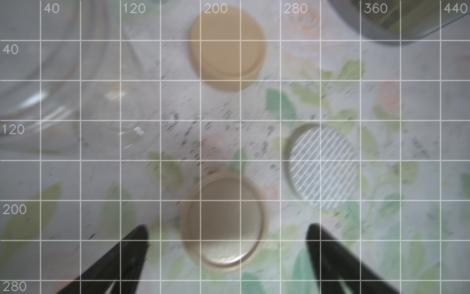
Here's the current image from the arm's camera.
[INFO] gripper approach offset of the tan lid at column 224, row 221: 35 millimeters
